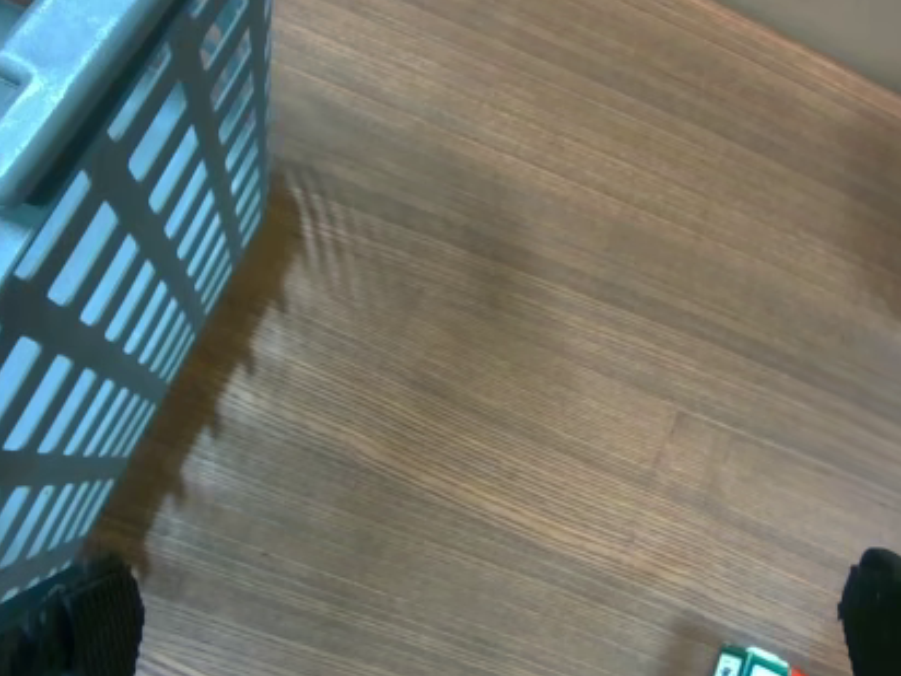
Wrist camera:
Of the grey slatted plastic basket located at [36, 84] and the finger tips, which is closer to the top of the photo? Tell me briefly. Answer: The grey slatted plastic basket located at [36, 84] is closer to the top edge than the finger tips.
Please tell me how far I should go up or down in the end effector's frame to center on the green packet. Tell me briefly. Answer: Just 24.6 cm down.
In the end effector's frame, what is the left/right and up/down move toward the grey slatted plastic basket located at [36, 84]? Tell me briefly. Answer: 7.7 cm left and 5.9 cm up.
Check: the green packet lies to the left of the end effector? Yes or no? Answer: No.
